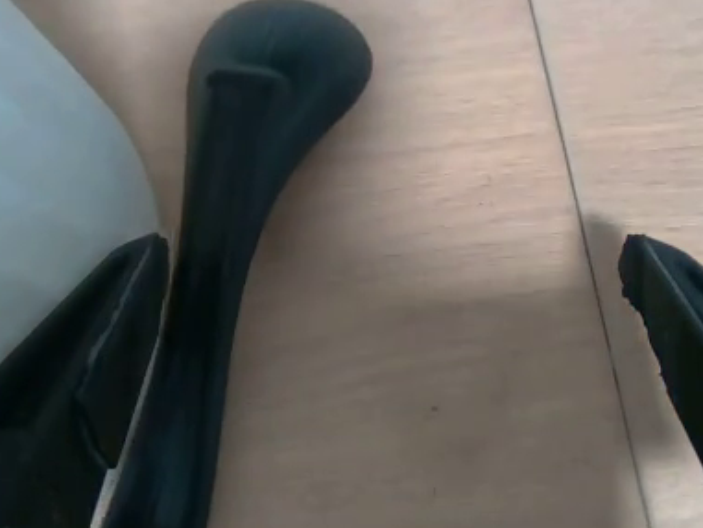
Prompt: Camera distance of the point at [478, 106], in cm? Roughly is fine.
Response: I'd say 15 cm.

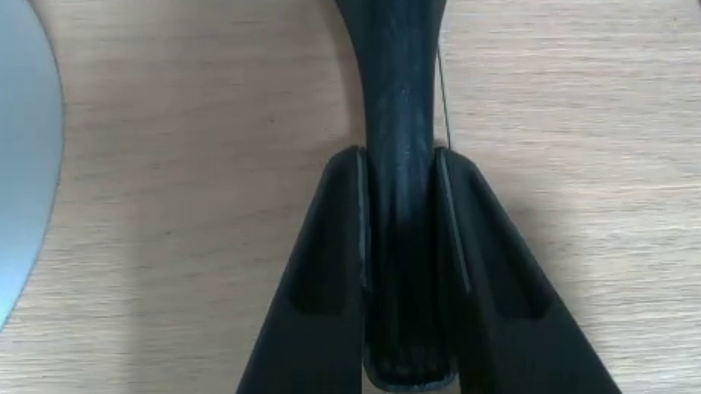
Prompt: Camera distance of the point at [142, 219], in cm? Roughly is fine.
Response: I'd say 13 cm.

